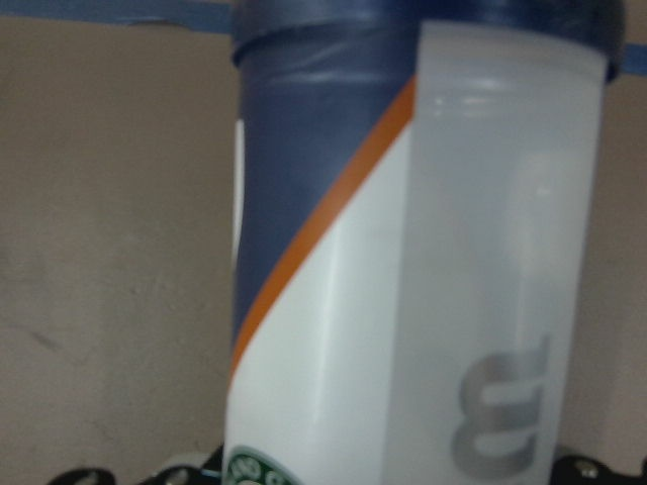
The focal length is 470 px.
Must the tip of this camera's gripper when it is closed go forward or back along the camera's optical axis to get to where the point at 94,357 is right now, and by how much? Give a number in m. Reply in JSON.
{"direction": "forward", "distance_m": 0.020}

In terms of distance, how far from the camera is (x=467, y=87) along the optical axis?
0.08 m

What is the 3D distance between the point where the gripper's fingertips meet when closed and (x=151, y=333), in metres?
0.08

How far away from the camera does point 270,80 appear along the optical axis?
0.268 feet

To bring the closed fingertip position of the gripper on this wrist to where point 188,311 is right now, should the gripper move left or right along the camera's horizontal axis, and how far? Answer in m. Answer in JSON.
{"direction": "left", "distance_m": 0.063}

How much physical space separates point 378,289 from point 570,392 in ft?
0.43

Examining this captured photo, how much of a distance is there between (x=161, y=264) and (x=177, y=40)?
7.9 cm

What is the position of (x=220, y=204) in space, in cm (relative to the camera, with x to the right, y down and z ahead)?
(-3.7, -1.4, 16.8)

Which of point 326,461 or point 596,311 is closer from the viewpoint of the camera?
point 326,461

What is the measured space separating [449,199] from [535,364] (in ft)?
0.14

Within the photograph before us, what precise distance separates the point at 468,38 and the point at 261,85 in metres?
0.04

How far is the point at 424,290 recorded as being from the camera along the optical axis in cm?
8.3

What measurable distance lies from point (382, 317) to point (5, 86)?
0.16 metres

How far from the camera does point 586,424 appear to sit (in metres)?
0.17

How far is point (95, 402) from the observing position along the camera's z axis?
0.602ft

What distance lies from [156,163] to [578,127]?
0.438 ft

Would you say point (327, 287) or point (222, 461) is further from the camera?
point (222, 461)

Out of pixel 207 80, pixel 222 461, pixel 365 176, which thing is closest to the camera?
pixel 365 176

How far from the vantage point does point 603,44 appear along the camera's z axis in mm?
92

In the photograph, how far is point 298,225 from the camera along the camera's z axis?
82 millimetres

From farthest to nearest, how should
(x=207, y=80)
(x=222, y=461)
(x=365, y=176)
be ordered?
(x=207, y=80), (x=222, y=461), (x=365, y=176)

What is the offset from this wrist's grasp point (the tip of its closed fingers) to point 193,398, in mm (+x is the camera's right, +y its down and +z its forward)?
(-63, 2, 21)

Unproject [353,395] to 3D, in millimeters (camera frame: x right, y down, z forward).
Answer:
(5, 28, 87)

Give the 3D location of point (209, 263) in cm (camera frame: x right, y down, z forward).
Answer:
(-4.2, 0.7, 17.2)

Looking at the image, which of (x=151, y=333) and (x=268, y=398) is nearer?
(x=268, y=398)

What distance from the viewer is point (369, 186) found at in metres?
0.08

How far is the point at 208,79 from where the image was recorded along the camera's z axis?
0.16 metres
